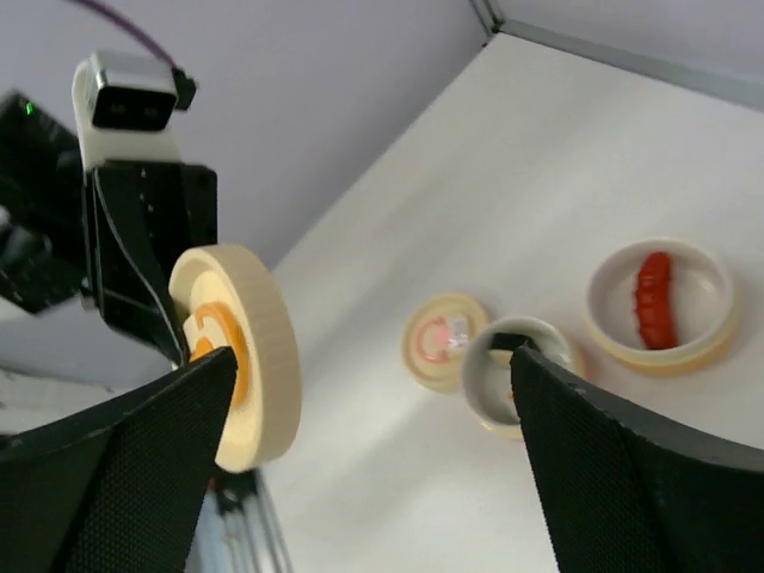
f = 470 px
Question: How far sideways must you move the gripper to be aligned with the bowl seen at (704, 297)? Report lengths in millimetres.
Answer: Best guess: 277 millimetres to the right.

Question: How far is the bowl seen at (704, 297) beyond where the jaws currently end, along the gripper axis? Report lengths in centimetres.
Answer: Looks like 16.5 centimetres.

